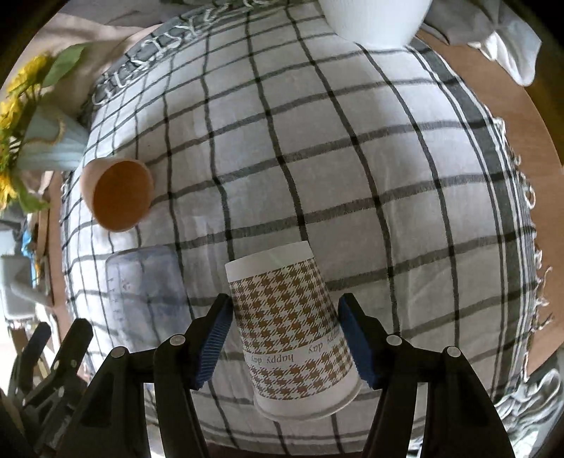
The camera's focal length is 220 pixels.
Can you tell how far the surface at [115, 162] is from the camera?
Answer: 5.6 inches.
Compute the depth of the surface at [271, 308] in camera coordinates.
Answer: 3.9 inches.
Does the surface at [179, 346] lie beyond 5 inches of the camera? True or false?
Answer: False.
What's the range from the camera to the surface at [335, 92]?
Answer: 6.2 inches.
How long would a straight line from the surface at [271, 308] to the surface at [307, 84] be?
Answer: 7.6 inches.
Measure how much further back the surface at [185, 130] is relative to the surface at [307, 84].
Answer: 1.1 inches.
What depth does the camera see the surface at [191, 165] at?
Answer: 7.4 inches.
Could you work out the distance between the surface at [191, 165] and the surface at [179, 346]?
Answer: 6.8 inches.
